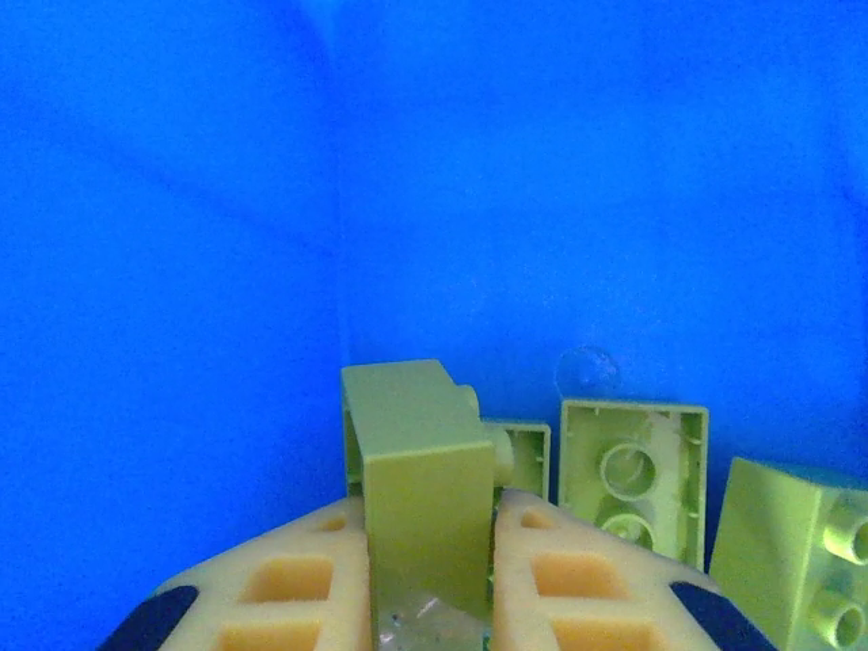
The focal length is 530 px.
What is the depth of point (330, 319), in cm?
14.8
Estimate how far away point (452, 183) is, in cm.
14.2
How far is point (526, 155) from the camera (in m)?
0.139
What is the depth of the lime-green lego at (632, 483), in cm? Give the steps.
Real size: about 3.2 cm
Edge pixels: (558, 481), (705, 486)
Size in the image = sqrt((705 - 558)^2 + (486 - 481)^2) = 147 px
Distance from the camera = focal length * real size / size in the image = 530 * 3.2 / 147 = 11.5 cm
